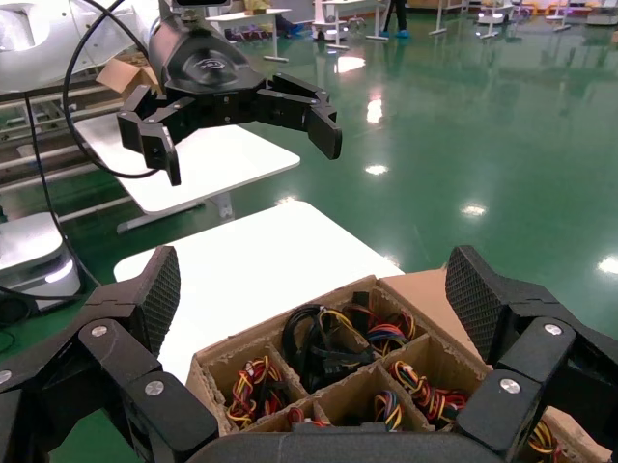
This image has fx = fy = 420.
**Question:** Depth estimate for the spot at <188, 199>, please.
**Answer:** Close to 1.245 m.

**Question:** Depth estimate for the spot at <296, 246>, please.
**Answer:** Close to 0.955 m.

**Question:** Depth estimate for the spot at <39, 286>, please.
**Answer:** Close to 1.466 m.

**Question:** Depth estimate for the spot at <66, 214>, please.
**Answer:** Close to 2.020 m.

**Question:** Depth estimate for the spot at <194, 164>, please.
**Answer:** Close to 1.479 m.

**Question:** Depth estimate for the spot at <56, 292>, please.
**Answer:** Close to 1.507 m.

